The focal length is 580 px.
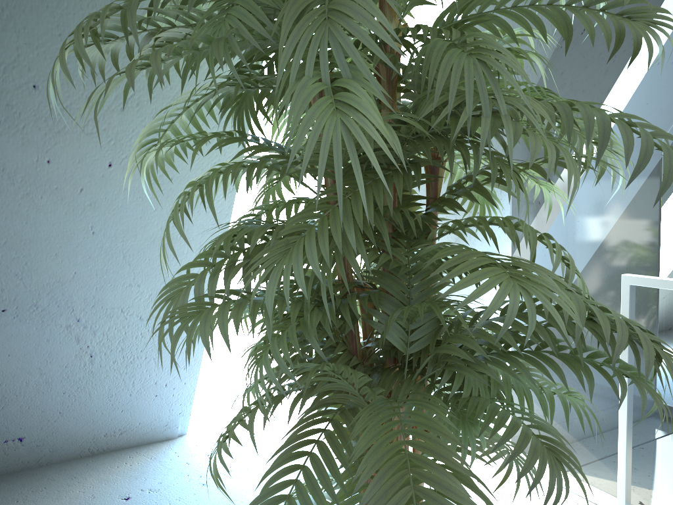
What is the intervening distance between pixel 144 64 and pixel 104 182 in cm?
108

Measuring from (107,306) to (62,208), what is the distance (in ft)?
1.52

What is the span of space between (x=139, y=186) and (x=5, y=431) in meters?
1.23

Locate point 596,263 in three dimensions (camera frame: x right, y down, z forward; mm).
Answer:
(906, 38, 2032)

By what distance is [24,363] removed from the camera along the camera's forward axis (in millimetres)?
2083

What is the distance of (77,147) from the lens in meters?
1.63

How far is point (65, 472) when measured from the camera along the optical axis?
245cm

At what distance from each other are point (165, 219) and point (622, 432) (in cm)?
162

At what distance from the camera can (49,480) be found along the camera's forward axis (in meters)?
2.38

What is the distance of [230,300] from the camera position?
846 mm

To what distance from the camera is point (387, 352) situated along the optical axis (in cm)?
103

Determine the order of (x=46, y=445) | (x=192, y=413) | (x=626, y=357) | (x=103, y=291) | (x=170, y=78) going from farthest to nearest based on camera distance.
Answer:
(x=192, y=413) → (x=46, y=445) → (x=103, y=291) → (x=626, y=357) → (x=170, y=78)

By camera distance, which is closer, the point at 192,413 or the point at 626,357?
the point at 626,357

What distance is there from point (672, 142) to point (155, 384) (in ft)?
6.95

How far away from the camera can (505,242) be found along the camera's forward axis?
7.88 feet

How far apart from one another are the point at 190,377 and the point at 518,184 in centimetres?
200

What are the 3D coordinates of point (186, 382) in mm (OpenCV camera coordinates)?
(-655, 566, 2543)

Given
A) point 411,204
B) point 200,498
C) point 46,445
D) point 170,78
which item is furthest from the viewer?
point 46,445

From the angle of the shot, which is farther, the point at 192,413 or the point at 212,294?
the point at 192,413

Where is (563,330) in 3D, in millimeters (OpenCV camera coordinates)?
(242, 83, 620)

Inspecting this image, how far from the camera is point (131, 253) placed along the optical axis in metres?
1.95

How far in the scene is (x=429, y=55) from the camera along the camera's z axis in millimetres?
692

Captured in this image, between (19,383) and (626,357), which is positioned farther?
(19,383)
